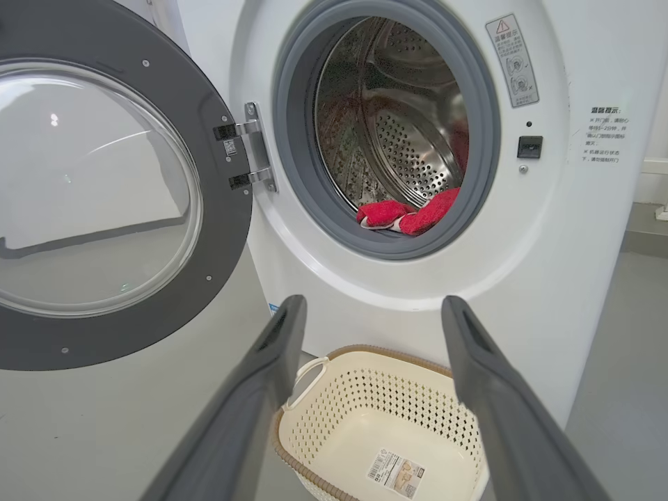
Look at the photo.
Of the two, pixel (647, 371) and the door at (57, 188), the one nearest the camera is the door at (57, 188).
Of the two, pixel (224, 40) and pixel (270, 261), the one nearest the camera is pixel (224, 40).
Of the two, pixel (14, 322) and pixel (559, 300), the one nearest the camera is pixel (559, 300).
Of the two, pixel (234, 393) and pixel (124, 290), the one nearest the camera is pixel (234, 393).
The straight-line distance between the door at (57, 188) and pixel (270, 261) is 343 mm.
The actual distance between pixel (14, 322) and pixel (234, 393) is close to 511 mm.
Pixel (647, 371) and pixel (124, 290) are 927 mm apart.
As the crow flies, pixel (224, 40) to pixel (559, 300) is 560 mm.
